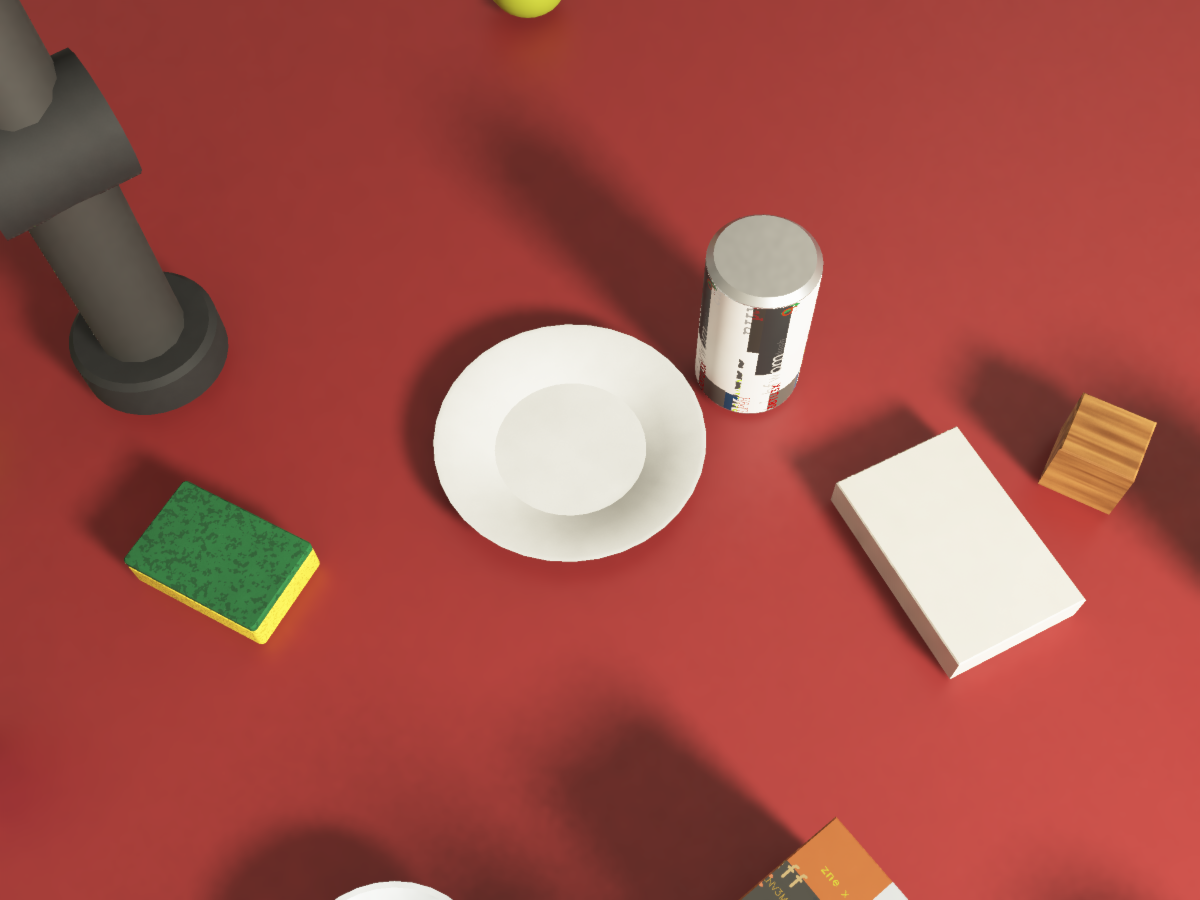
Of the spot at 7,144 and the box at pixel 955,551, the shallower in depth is the spot at 7,144.
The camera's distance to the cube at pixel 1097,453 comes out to 29.1 in.
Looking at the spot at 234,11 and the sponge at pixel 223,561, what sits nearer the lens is the sponge at pixel 223,561.
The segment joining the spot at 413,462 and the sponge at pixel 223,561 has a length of 5.1 in.
